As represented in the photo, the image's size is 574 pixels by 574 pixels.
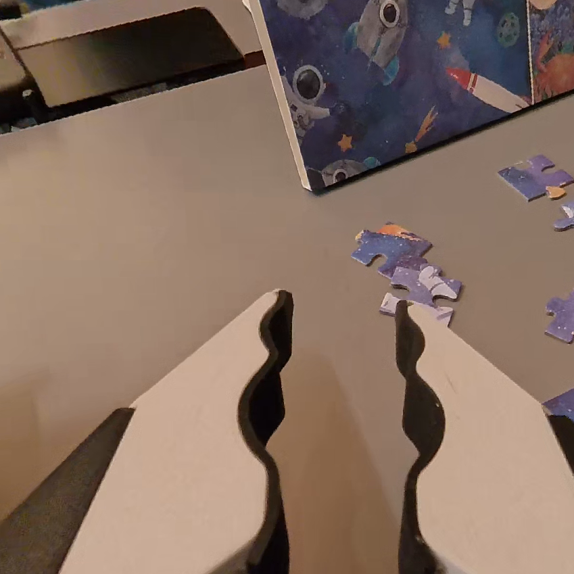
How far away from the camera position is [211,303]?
0.26 meters

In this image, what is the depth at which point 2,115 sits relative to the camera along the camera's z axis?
38.4cm

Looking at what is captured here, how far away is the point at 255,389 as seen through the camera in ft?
0.33

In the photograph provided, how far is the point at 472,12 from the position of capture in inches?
11.74

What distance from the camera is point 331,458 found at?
195 millimetres
